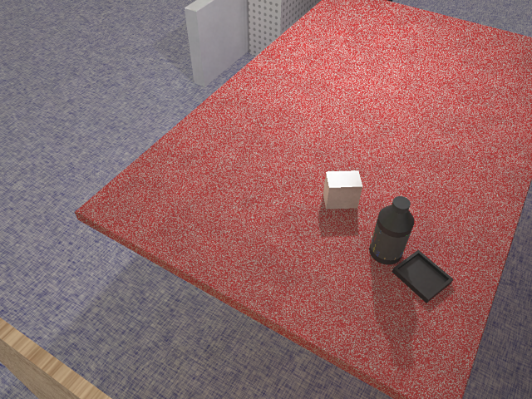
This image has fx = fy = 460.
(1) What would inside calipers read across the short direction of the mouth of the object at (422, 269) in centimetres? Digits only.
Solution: 6.0
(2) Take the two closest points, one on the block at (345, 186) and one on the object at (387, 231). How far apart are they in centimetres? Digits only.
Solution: 8.7
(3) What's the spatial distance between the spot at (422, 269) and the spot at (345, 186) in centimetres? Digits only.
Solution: 21.8
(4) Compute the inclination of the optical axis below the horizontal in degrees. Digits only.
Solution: 48
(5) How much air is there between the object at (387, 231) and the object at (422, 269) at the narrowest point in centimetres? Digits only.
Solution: 0.9
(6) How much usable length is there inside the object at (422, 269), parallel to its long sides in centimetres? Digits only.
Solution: 7.3
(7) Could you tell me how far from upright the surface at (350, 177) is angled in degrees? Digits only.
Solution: 90
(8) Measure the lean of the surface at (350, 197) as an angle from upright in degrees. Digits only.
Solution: 0
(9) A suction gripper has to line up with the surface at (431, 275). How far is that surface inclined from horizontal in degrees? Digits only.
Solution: 0
